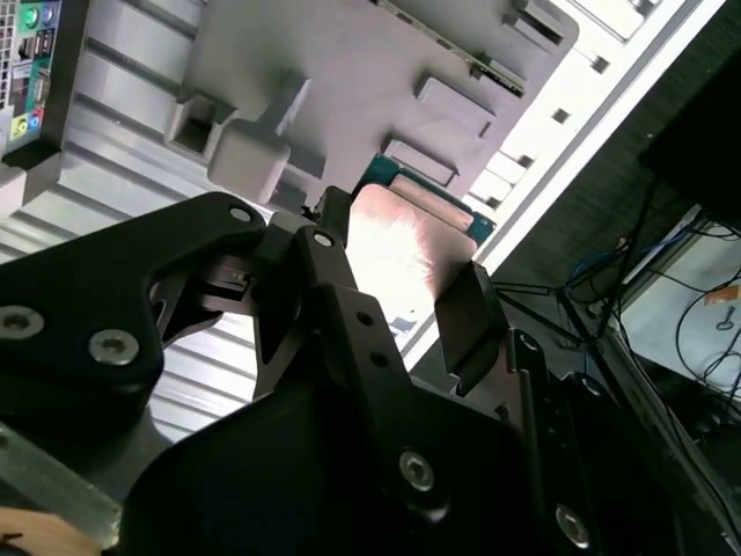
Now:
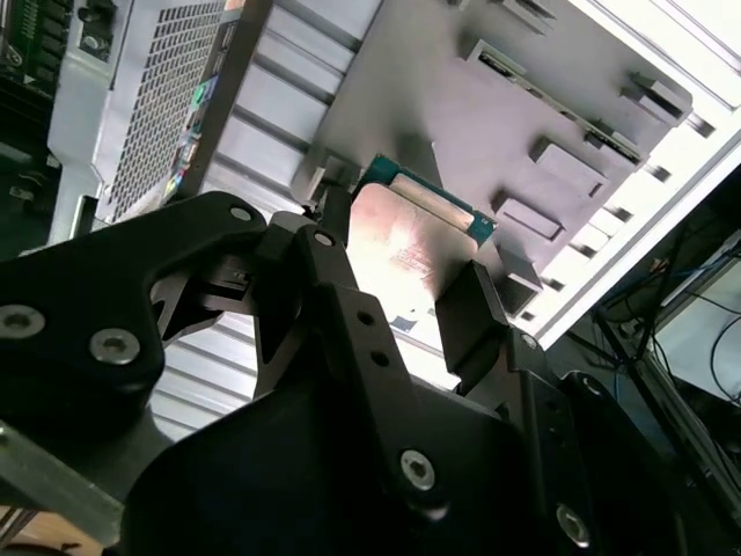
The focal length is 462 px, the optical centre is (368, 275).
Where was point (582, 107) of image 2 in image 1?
[466, 38]
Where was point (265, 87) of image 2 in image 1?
[123, 20]
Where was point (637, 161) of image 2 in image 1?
[521, 94]
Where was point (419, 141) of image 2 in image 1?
[295, 78]
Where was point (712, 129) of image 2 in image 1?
[607, 63]
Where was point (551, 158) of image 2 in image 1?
[432, 93]
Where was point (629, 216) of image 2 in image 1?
[530, 162]
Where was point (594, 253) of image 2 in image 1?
[498, 203]
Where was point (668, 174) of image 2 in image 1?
[567, 115]
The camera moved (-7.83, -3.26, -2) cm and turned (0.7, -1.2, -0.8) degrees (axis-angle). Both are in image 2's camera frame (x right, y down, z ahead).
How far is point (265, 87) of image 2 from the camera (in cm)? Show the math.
Match in image 1: (123, 20)
Lens distortion: small
Without the rotation = (123, 20) rotated by (-0.7, 1.2, 0.8) degrees = (140, 27)
Parallax in x = 140 - 265 = -125 px
Pixels from centre = 140 - 368 = -228 px
Depth = (focal length * move right - pixels from centre * move ahead) / parallax = (462 * (-7.83) - (-228) * (-2)) / (-125) = (-3617.46 - 456) / (-125) = -4073.46 / (-125) = 32.6 cm
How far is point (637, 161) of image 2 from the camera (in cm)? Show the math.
Match in image 1: (521, 94)
Lens distortion: small
Without the rotation = (521, 94) rotated by (-0.7, 1.2, 0.8) degrees = (534, 101)
Parallax in x = 534 - 637 = -103 px
Pixels from centre = 534 - 368 = 166 px
Depth = (focal length * move right - pixels from centre * move ahead) / parallax = (462 * (-7.83) - 166 * (-2)) / (-103) = (-3617.46 - (-332)) / (-103) = -3285.46 / (-103) = 31.9 cm
